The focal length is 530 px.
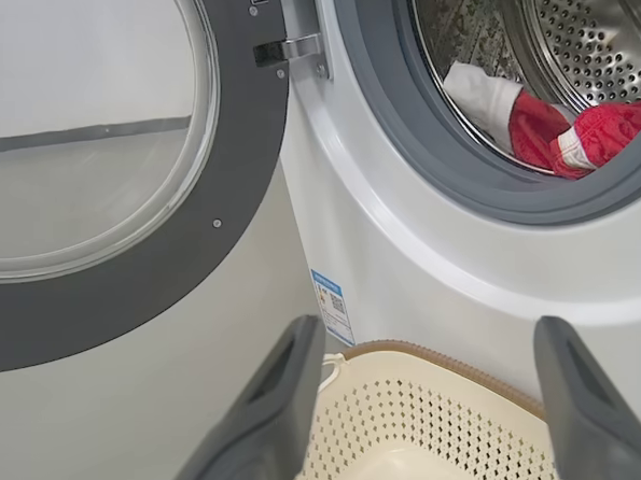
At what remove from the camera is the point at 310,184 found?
0.585 metres

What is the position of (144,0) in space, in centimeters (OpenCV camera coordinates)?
(-13.0, -18.0, 42.0)

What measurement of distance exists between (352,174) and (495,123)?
15.0 centimetres

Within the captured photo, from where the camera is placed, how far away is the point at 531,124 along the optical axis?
0.437m

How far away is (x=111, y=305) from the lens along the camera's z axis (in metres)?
0.510

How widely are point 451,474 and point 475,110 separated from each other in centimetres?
36.9

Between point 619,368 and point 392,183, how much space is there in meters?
0.257

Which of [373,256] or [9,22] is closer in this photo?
[9,22]

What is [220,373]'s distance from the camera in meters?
0.734

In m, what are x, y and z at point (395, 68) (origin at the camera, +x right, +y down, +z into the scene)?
(0.068, -0.154, 0.468)

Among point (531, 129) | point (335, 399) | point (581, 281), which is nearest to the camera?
point (581, 281)

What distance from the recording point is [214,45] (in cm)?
45.1

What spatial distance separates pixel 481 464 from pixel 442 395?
0.079 m

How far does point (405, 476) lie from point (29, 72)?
1.618ft

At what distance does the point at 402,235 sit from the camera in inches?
19.94

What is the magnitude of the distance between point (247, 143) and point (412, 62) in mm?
169

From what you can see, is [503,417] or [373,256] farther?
[373,256]

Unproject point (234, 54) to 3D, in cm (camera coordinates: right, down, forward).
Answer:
(-7.1, -15.7, 46.1)

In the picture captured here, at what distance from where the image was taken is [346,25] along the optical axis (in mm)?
450

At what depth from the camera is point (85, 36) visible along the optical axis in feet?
1.374

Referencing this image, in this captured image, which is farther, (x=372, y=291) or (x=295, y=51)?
(x=372, y=291)

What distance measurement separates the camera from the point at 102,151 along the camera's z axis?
461 mm

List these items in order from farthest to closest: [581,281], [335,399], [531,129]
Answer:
[335,399], [531,129], [581,281]
